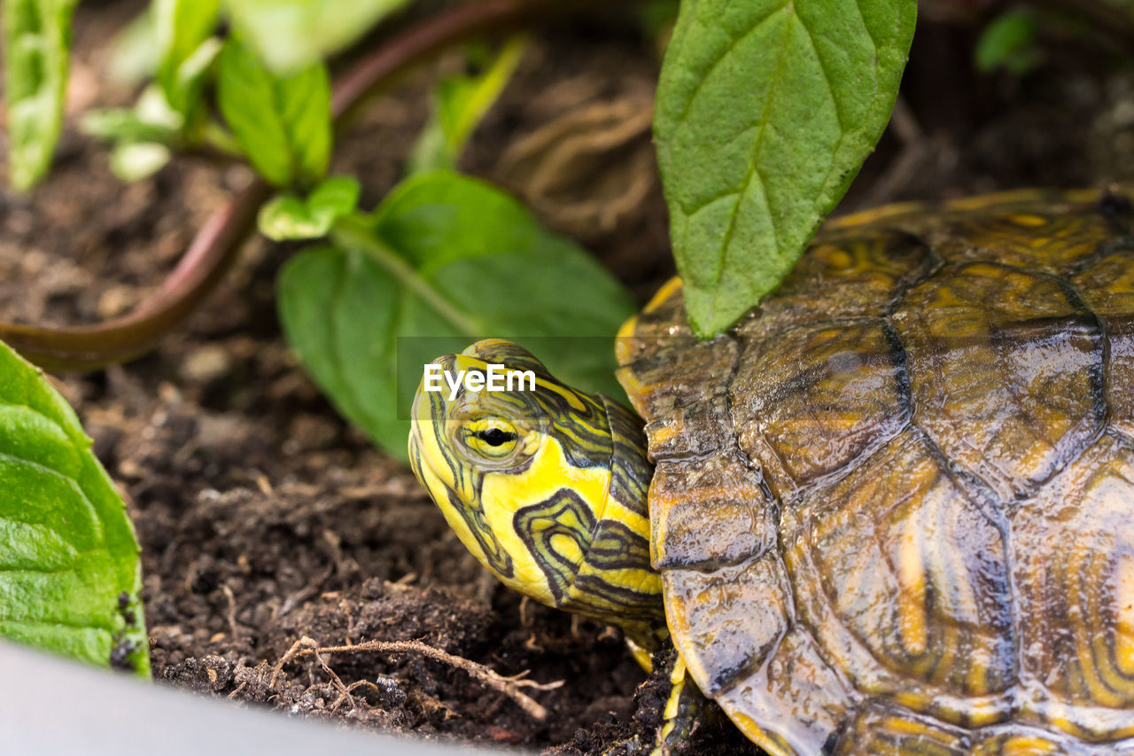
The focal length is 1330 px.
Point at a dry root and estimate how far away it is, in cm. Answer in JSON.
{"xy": [423, 650], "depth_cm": 10.4}
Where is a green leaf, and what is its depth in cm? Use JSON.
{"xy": [444, 298], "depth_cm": 13.2}
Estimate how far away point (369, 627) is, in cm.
10.7
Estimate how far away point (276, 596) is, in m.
0.11
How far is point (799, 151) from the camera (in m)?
0.10
